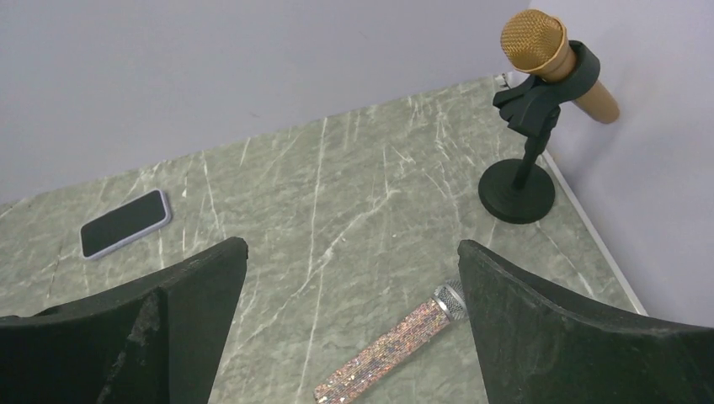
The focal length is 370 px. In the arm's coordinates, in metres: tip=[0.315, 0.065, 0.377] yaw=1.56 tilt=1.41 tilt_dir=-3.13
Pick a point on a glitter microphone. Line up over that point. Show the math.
Glitter microphone: pixel (442, 310)
Spot straight below the gripper: (404, 359)
Error right in the picture ≈ 0.050 m
Error up in the picture ≈ 0.053 m
Picture right, in the arm's axes = (cos(yaw), sin(yaw)) = (cos(1.56), sin(1.56)) = (0.011, 1.000)
Picture up, in the arm's axes = (-sin(yaw), cos(yaw)) = (-1.000, 0.011)
Move = error right × picture right + error up × picture up = 0.050 × (0.011, 1.000) + 0.053 × (-1.000, 0.011) = (-0.052, 0.051) m
Goal = tip + move = (0.315, 0.065) + (-0.052, 0.051) = (0.263, 0.116) m
Distance to move = √((-0.052)² + 0.051²) = 0.073 m
Already lined up (within 0.02 m)? 0.073 ≥ 0.02, so no
